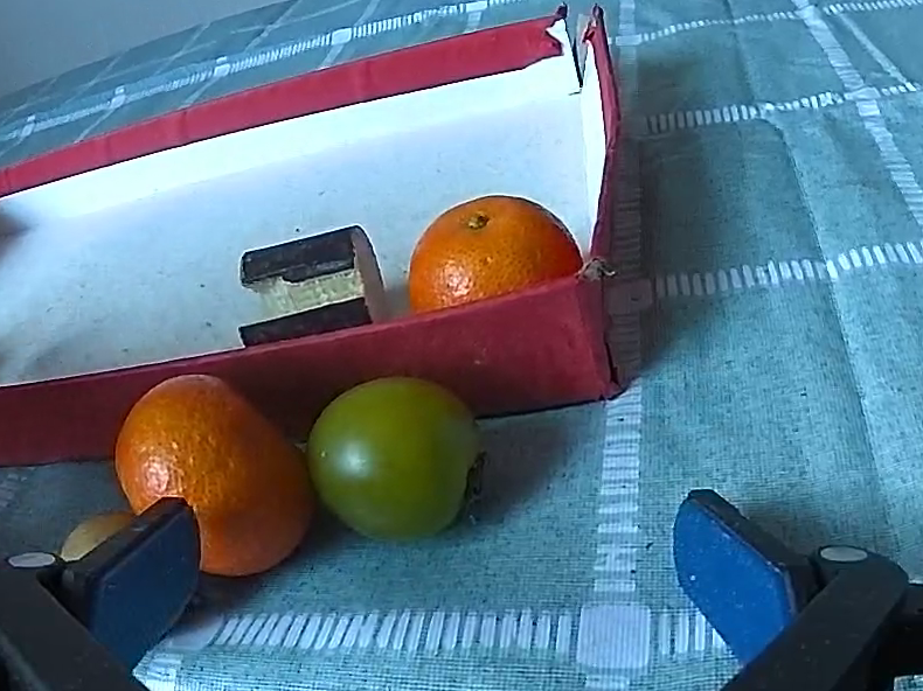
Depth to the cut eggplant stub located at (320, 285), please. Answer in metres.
The camera is separated from the cut eggplant stub located at (320, 285) by 0.225 m.
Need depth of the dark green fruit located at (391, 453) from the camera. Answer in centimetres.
The range from the camera to the dark green fruit located at (391, 453) is 16.8 cm.
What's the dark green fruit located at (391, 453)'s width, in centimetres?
The real width of the dark green fruit located at (391, 453) is roughly 3.5 cm.
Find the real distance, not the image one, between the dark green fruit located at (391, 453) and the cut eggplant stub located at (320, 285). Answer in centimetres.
Measured point to point, the dark green fruit located at (391, 453) and the cut eggplant stub located at (320, 285) are 7.0 cm apart.
